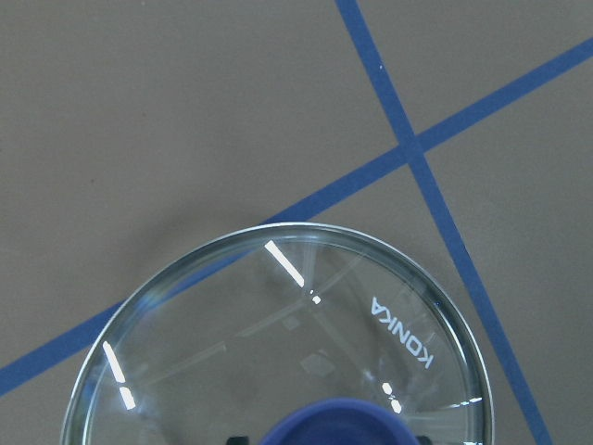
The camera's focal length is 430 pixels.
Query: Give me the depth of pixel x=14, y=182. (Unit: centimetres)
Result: 17.6 centimetres
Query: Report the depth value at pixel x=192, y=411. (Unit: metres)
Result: 0.194 metres
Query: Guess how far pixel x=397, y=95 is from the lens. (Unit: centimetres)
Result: 21.7 centimetres
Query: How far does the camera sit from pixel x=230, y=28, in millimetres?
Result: 194 millimetres
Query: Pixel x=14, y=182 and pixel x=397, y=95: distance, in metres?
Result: 0.178 metres
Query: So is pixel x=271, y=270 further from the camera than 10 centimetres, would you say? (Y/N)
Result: Y
